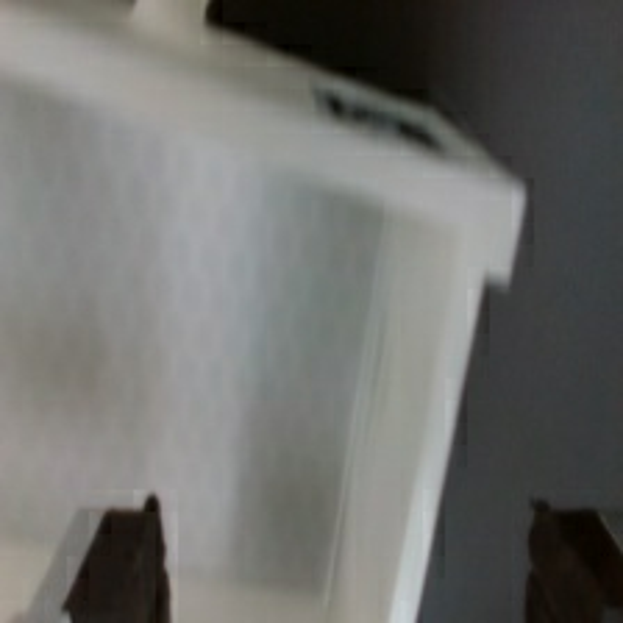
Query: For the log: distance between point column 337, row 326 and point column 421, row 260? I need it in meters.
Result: My estimate is 0.033 meters.
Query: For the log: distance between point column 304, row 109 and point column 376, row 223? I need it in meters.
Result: My estimate is 0.046 meters.
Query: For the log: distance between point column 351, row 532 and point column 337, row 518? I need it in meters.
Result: My estimate is 0.010 meters.
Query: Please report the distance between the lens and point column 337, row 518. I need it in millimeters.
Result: About 123 millimeters from the camera.
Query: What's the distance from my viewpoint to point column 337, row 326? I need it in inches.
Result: Roughly 4.4 inches from the viewpoint.
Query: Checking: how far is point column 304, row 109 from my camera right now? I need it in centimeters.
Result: Approximately 6.3 centimeters.
